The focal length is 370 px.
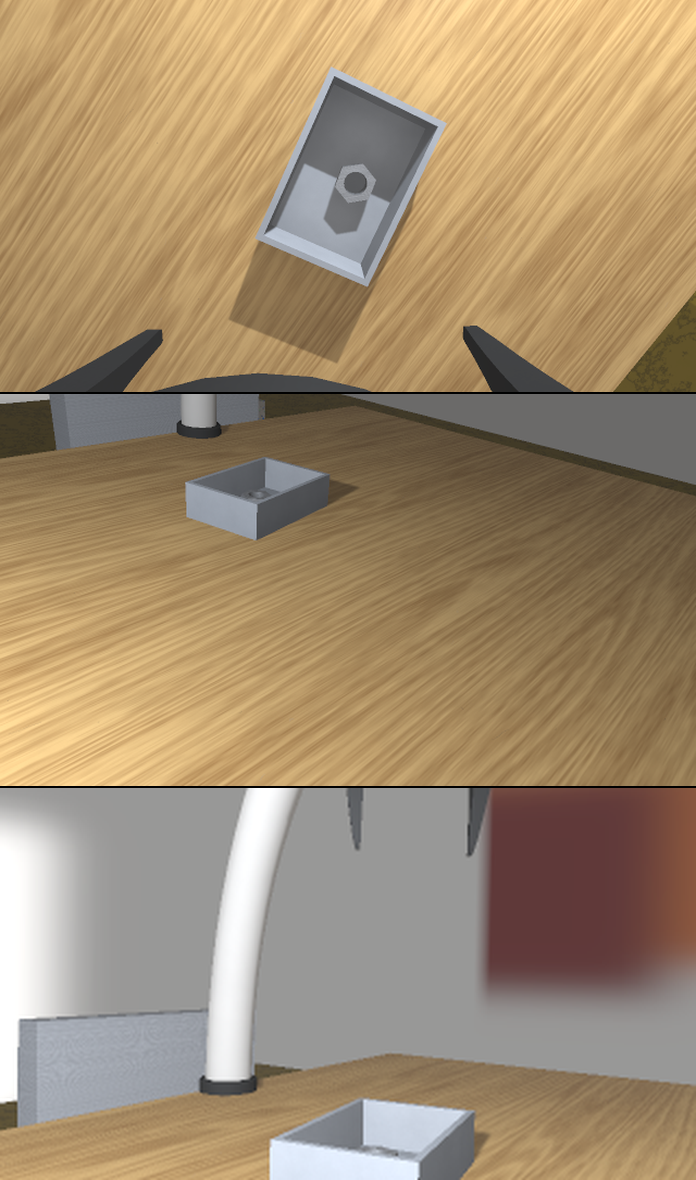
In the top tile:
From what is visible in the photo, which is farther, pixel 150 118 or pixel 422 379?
pixel 422 379

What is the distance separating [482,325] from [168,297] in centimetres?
36.9

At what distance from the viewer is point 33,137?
398 millimetres

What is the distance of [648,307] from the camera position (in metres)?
0.459

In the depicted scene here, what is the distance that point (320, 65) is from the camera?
0.402 meters

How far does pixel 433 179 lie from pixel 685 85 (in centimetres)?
30.4

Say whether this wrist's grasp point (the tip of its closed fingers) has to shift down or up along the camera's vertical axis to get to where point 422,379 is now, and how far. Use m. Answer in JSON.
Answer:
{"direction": "down", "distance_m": 0.178}

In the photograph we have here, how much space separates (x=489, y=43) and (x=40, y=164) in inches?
19.71

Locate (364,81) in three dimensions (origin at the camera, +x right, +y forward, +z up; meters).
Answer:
(0.018, 0.406, 0.124)

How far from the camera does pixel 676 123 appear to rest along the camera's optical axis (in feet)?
1.408

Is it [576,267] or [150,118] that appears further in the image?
[576,267]

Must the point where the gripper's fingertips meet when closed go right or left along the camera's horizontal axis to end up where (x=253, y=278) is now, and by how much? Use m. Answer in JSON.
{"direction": "left", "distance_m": 0.098}

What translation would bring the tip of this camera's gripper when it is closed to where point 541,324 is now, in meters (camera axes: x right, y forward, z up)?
(0.247, 0.330, -0.109)

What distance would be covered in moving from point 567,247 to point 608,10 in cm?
26.5

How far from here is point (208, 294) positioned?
430 mm

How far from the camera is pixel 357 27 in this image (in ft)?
1.305

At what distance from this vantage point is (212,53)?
395 millimetres

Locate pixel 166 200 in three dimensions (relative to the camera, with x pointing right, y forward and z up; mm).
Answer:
(-200, 413, -4)

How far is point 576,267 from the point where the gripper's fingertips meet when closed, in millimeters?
431

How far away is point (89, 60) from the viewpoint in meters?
0.390

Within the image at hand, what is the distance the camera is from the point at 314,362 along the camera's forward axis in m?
0.448

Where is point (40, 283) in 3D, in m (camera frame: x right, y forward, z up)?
(-0.344, 0.419, -0.098)

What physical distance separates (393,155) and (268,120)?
0.141 metres

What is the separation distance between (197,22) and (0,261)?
1.118ft

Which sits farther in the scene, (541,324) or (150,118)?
(541,324)
